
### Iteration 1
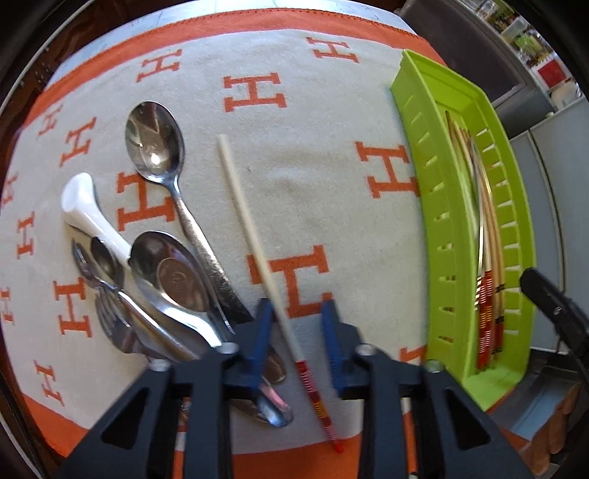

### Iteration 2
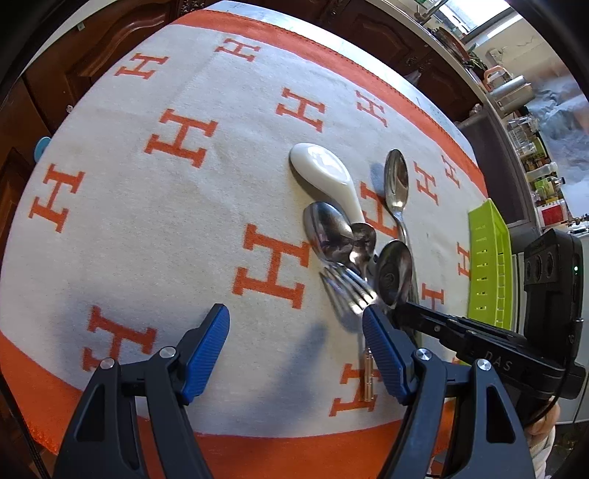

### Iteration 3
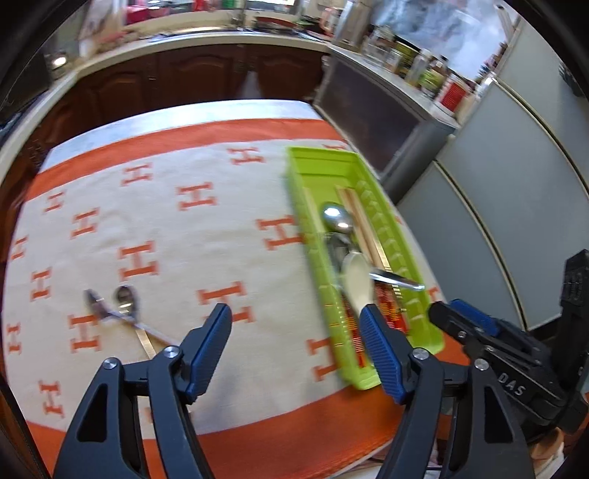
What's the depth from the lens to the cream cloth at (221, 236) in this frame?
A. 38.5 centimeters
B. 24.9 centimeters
B
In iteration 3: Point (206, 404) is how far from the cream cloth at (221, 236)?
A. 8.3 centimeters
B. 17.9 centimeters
B
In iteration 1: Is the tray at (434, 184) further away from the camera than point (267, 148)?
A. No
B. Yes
A
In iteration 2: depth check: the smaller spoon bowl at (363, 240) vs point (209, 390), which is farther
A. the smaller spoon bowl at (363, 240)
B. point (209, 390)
A
